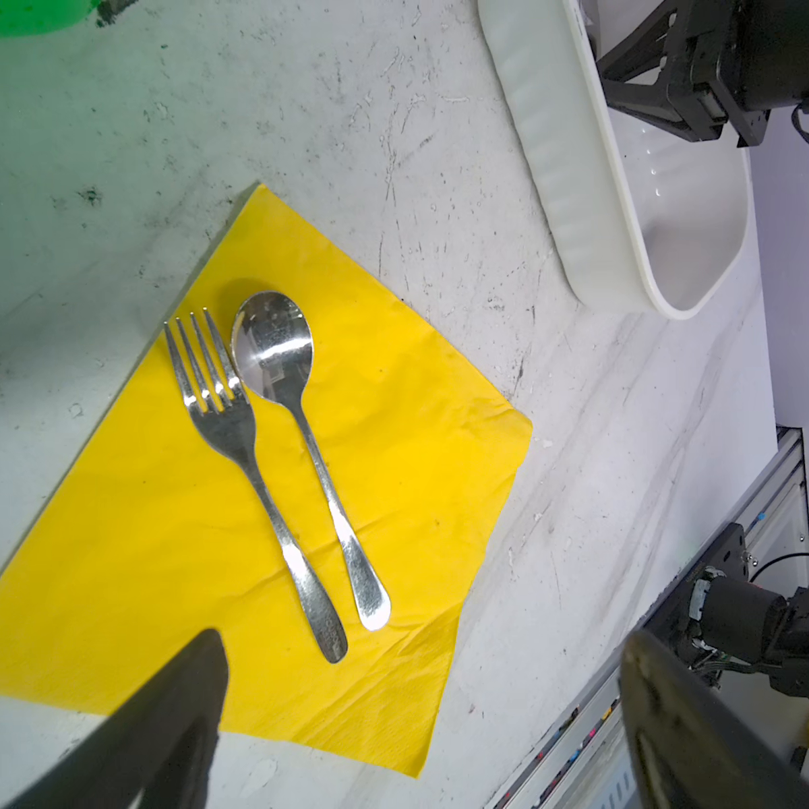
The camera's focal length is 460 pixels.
From the camera's view, which way, right or left, would the gripper need to slide to meet the silver fork at column 226, row 423?
Left
If the camera rolled a full turn around its lens axis, which side of the image would the silver fork at column 226, row 423 be on, right or left?
Left
